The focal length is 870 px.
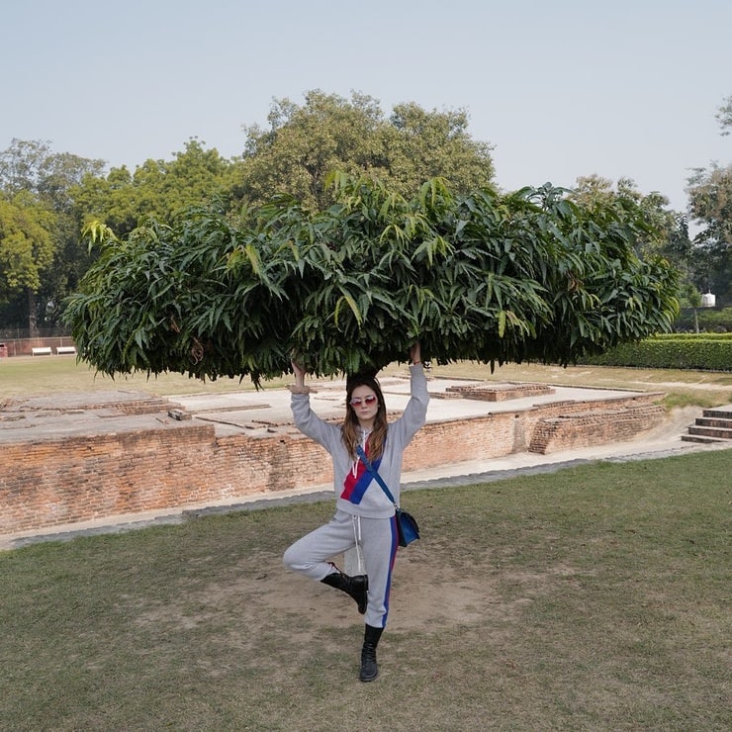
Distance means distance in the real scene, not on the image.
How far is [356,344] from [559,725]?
6.44ft

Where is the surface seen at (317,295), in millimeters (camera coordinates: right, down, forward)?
(-239, -345, 4250)

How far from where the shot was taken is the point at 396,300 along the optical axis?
14.1 ft

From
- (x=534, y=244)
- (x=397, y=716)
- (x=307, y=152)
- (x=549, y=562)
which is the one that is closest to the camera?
(x=397, y=716)

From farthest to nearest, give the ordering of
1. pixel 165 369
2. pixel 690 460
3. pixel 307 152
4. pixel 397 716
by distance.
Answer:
pixel 307 152 → pixel 690 460 → pixel 165 369 → pixel 397 716

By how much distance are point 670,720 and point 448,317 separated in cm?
203

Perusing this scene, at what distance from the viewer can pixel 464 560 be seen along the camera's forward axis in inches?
249

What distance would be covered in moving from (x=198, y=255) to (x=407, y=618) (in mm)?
2385

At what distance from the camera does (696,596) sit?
210 inches

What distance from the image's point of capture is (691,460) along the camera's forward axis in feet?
36.1

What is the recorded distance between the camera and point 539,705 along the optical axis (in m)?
3.81

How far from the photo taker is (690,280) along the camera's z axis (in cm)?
6116

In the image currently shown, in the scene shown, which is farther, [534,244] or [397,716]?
[534,244]

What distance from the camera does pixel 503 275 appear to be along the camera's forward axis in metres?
4.45

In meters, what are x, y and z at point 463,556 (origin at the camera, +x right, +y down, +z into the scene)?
(0.72, 1.41, 6.44)

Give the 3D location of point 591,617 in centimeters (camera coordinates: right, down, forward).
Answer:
(128, 144, 497)

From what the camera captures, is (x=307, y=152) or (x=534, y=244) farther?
(x=307, y=152)

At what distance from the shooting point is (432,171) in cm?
3366

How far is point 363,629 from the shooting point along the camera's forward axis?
4.91m

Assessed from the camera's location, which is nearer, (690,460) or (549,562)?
(549,562)

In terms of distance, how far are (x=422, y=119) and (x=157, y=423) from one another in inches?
1043

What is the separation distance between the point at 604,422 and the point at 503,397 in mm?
4435

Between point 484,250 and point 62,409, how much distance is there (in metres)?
12.5
